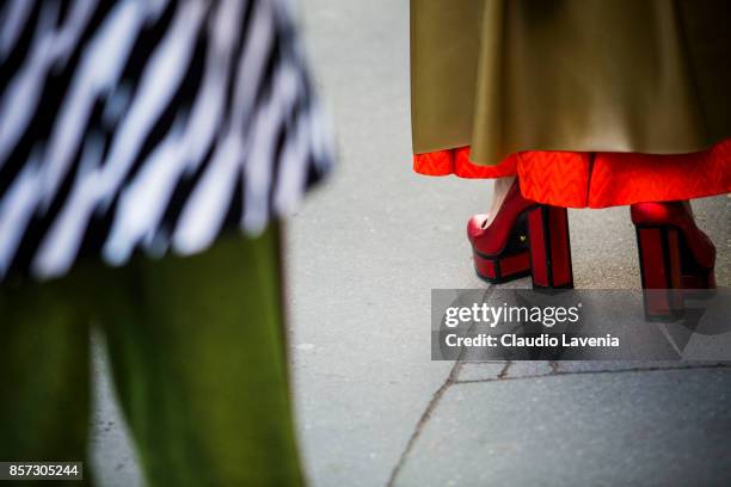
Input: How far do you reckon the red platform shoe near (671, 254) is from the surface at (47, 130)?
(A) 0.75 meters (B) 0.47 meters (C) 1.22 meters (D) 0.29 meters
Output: (C)
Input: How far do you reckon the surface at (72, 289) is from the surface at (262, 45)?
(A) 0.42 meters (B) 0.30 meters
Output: (B)
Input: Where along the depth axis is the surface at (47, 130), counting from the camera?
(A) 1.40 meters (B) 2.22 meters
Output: (A)
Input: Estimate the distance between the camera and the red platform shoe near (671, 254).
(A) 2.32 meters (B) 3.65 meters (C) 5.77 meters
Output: (A)
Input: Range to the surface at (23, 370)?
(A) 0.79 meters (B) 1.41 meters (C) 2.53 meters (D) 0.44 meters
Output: (B)
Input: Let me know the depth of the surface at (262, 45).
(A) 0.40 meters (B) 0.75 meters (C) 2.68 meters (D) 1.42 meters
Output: (D)
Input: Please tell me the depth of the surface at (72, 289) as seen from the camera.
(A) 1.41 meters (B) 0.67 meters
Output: (A)
